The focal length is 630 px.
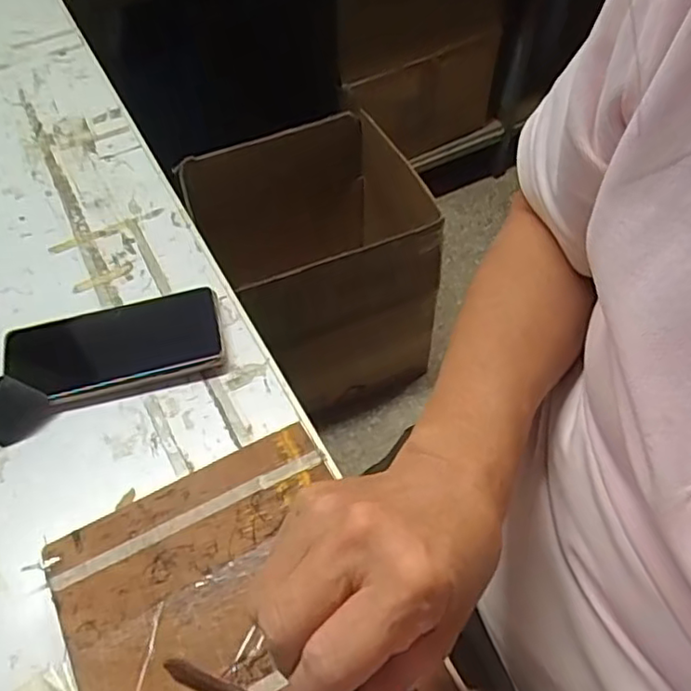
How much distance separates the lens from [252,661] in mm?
351

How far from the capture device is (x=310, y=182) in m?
1.205

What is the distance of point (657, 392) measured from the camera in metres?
0.240

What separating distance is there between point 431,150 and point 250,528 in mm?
1252

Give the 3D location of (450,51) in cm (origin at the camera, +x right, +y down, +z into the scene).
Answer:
(21.6, -60.5, 129.1)

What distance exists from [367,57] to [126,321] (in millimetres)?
898

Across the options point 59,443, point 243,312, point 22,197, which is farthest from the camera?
point 22,197

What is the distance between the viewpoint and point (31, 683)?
352 mm

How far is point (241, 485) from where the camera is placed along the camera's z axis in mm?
409

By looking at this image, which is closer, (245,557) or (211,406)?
(245,557)

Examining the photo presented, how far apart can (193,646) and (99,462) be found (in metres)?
0.142

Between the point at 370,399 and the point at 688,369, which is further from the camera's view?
the point at 370,399

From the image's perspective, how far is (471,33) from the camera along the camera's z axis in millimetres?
1308

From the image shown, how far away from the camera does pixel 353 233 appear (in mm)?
1350

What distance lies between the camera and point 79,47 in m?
0.726

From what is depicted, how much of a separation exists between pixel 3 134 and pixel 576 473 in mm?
630

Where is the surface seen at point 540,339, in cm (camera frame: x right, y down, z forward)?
(9.9, -0.3, 32.4)

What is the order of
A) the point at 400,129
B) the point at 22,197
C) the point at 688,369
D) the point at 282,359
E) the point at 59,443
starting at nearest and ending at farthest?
the point at 688,369 → the point at 59,443 → the point at 22,197 → the point at 282,359 → the point at 400,129

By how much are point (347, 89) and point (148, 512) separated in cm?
104.3

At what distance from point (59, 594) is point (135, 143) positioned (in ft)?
1.443

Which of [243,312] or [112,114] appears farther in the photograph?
[112,114]

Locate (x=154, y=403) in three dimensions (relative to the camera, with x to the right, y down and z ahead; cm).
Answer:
(-13.9, 4.2, 46.0)

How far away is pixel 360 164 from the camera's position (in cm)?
124.6
